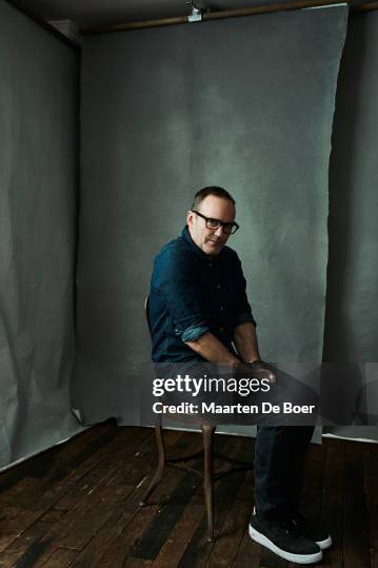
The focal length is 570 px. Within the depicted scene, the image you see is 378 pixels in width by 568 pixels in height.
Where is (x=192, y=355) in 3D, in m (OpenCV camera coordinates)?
(0.01, 0.28, 2.26)

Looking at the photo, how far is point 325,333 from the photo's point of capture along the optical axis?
3328mm

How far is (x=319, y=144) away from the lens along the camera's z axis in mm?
3153

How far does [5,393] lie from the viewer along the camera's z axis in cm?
292

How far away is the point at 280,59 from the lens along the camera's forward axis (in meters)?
3.20

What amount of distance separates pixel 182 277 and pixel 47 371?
4.88ft

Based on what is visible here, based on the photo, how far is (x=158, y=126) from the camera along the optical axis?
11.3ft

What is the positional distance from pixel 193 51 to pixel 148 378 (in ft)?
6.28

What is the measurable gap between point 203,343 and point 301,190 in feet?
4.69

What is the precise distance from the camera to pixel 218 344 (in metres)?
2.15

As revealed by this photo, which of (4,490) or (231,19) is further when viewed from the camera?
(231,19)

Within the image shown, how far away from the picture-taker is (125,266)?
353 centimetres

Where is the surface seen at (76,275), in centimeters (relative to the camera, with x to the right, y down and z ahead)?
(-71, -5, 361)

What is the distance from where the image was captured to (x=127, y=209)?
11.5 feet

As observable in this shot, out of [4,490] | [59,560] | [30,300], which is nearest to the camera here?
[59,560]

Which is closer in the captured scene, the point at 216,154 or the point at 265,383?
the point at 265,383

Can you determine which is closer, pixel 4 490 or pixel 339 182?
pixel 4 490

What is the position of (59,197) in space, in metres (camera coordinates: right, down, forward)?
(-0.77, -0.51, 3.42)

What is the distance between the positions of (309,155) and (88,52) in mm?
1498

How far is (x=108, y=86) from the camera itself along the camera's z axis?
138 inches

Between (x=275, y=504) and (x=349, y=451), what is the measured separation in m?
1.18

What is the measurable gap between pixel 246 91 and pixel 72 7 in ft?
3.68

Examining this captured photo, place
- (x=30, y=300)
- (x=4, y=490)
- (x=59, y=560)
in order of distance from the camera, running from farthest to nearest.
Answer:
1. (x=30, y=300)
2. (x=4, y=490)
3. (x=59, y=560)
